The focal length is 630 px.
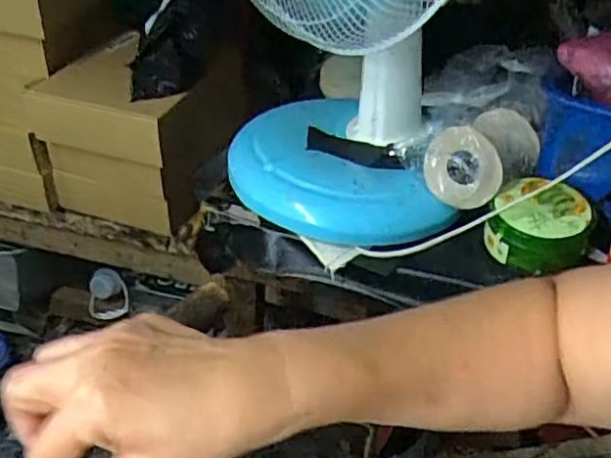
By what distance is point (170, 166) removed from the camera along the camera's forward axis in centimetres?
89.4

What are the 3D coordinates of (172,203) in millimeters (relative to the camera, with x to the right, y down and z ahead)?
(-195, -38, 930)

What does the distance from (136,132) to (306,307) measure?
369mm

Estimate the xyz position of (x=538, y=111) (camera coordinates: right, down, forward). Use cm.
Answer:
(25.8, -13.1, 70.4)

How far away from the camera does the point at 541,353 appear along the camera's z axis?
14.17 inches

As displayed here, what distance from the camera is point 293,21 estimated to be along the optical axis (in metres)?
0.598

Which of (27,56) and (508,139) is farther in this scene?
(27,56)

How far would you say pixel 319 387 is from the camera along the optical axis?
301mm

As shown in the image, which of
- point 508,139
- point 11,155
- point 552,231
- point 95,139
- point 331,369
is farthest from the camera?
point 11,155

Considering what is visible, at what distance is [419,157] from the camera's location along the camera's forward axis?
692 mm

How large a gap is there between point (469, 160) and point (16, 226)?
796mm

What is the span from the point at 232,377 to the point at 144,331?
0.051 metres

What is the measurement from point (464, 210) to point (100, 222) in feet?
2.014

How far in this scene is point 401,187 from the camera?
68.9cm

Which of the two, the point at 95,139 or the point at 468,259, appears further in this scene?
the point at 95,139

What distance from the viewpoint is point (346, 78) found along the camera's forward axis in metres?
1.070

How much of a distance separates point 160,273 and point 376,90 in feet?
1.642

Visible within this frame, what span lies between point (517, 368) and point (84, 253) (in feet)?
2.872

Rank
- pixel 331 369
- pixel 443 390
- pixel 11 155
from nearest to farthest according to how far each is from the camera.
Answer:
pixel 331 369
pixel 443 390
pixel 11 155

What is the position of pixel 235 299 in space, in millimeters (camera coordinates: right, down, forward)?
(-88, 89, 795)

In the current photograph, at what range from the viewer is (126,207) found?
967mm

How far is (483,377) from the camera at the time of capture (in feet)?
1.146

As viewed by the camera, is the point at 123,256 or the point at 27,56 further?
the point at 123,256
